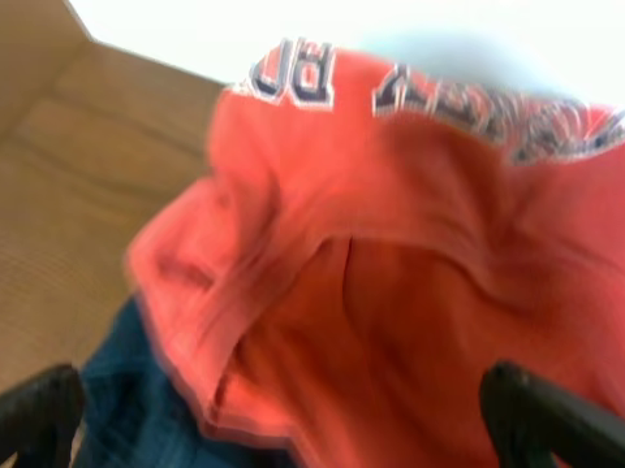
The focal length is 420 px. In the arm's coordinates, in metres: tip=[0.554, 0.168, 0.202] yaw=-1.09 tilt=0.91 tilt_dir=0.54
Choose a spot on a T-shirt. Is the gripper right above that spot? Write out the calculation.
T-shirt: pixel (426, 232)
Going straight down, the gripper lands at: (295, 407)
Offset right in the image: about 0.052 m
Offset up in the image: about 0.061 m
Image right, in the arm's axes = (cos(yaw), sin(yaw)) = (cos(-1.09), sin(-1.09)) = (0.462, -0.887)
Image up, in the arm's axes = (-sin(yaw), cos(yaw)) = (0.887, 0.462)
Move = offset right * image right + offset up * image up = 0.052 * (0.462, -0.887) + 0.061 * (0.887, 0.462) = (0.078, -0.018) m
Goal = tip + move = (0.554, 0.168) + (0.078, -0.018) = (0.632, 0.150) m
Distance to move = sqrt(0.078^2 + (-0.018)^2) = 0.080 m
Lined up (within 0.02 m)? 0.080 >= 0.02, so no
